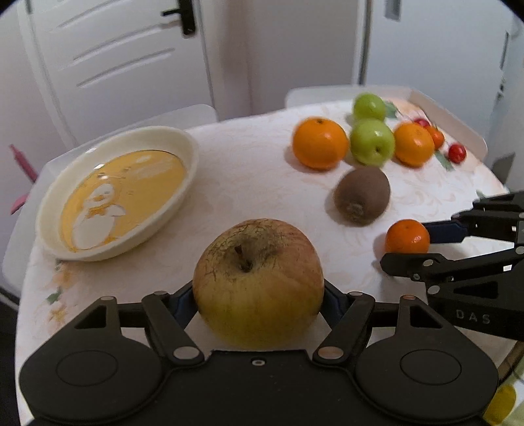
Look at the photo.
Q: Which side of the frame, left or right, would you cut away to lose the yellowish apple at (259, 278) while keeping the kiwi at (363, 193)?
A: left
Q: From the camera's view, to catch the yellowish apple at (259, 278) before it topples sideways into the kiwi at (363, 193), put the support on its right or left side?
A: right
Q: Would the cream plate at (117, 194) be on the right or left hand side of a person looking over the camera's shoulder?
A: left
